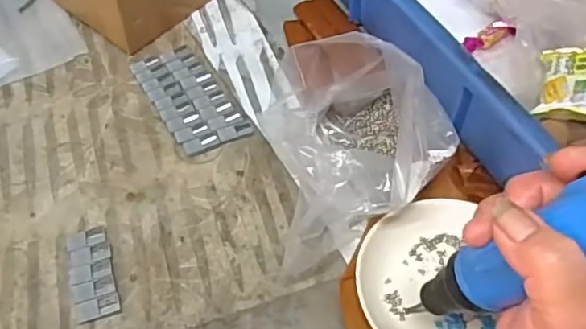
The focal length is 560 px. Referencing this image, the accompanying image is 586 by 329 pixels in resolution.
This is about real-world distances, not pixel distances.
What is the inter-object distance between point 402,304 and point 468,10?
28.2 centimetres

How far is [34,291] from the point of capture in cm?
37.9

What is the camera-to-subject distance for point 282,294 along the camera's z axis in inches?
14.96

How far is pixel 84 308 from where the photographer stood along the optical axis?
0.371 metres

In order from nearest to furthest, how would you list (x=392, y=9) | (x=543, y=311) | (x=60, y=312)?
(x=543, y=311)
(x=60, y=312)
(x=392, y=9)

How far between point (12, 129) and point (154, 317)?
220 mm

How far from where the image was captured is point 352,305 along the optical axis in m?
0.360

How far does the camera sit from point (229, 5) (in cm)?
55.9

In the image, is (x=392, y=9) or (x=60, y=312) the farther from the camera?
(x=392, y=9)

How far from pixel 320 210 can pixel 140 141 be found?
6.50 inches

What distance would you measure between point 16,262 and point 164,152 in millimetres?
139

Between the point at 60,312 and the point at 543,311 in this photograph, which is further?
the point at 60,312

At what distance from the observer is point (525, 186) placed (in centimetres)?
26.9

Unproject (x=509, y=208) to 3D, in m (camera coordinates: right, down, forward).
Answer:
(0.088, 0.018, 0.248)

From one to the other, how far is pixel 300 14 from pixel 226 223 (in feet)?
0.780

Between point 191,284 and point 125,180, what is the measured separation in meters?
0.105

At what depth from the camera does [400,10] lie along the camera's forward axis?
44.0cm

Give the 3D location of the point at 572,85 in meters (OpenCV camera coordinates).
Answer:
(0.200, -0.058, 0.436)

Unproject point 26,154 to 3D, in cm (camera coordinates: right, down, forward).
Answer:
(-22.5, -0.8, 44.9)

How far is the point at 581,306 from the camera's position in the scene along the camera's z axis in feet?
0.742

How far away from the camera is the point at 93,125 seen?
0.468 metres

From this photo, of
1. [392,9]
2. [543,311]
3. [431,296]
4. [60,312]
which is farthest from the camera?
[392,9]
